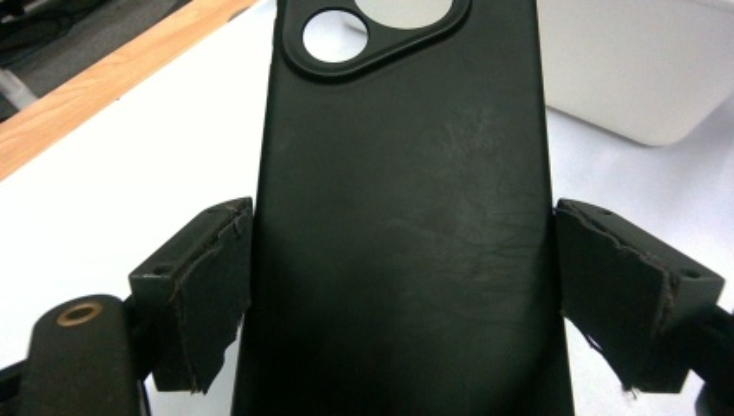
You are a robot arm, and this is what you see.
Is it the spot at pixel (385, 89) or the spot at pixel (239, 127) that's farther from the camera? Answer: the spot at pixel (239, 127)
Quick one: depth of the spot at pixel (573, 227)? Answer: 8.3 cm
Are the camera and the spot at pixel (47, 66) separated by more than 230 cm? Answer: nope
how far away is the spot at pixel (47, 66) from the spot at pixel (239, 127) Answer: 162.7 cm
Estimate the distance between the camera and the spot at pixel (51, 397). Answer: 4.3 cm
